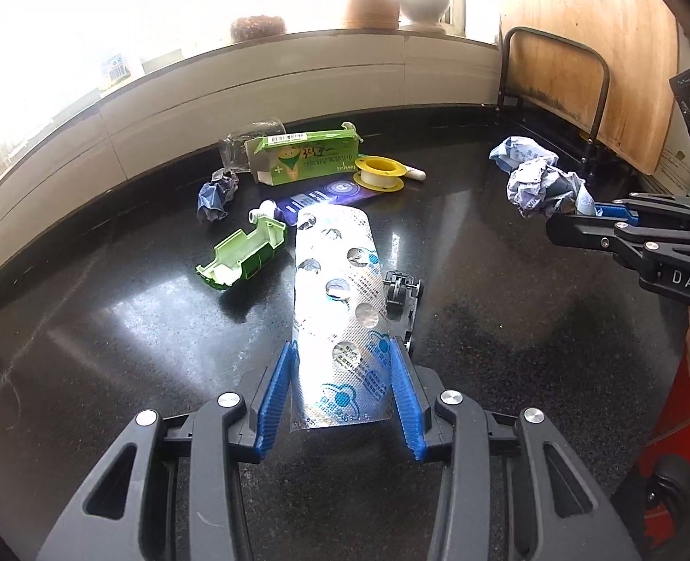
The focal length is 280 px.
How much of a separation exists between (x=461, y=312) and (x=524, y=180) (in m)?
0.104

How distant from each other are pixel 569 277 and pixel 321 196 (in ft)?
0.845

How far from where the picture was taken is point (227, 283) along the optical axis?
0.637 ft

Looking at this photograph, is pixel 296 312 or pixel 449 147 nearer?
pixel 296 312

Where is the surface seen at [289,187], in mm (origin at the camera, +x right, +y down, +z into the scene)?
(-62, -105, 304)

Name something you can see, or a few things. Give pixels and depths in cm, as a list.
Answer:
- black counter [106, 345]: 17.9 cm
- foil blister pack [336, 299]: 12.0 cm

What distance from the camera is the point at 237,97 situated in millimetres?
298

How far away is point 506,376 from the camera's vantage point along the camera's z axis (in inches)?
6.24

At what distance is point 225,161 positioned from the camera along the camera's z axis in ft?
0.981

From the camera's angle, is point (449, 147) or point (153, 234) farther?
point (449, 147)

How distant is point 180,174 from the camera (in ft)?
1.073

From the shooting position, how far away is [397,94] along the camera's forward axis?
1.238 feet

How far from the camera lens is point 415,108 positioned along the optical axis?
15.39 inches

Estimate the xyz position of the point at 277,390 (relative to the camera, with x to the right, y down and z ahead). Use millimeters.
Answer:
(-23, 38, 90)

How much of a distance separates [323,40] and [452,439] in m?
0.429

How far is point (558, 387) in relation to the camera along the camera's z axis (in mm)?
146

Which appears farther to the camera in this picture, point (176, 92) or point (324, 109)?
point (324, 109)

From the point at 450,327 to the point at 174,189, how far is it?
385mm
